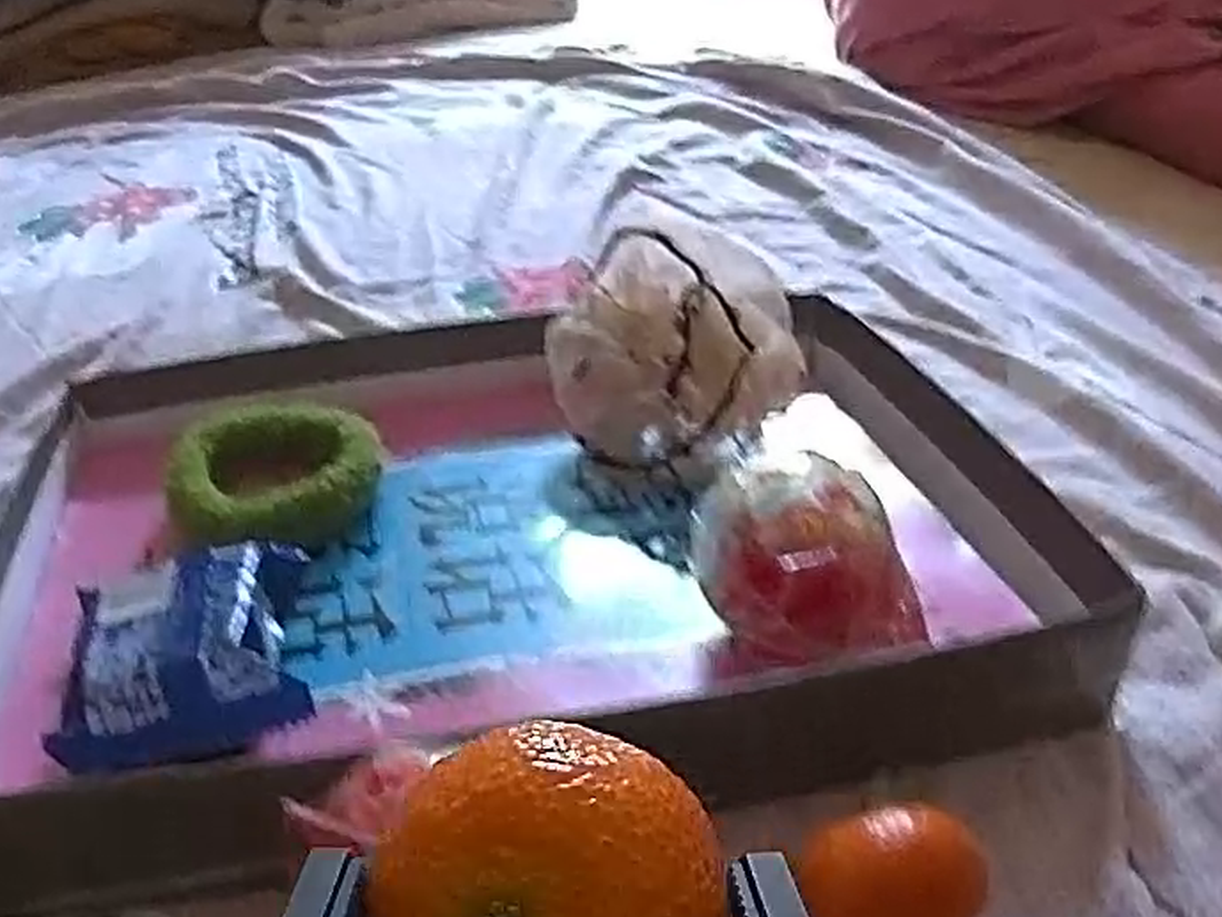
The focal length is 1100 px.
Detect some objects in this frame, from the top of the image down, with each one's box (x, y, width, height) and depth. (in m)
green fuzzy ring: [165, 401, 220, 147]; 0.371 m
red wrapped apple: [692, 451, 234, 214]; 0.251 m
blue snack packet: [44, 543, 270, 230]; 0.251 m

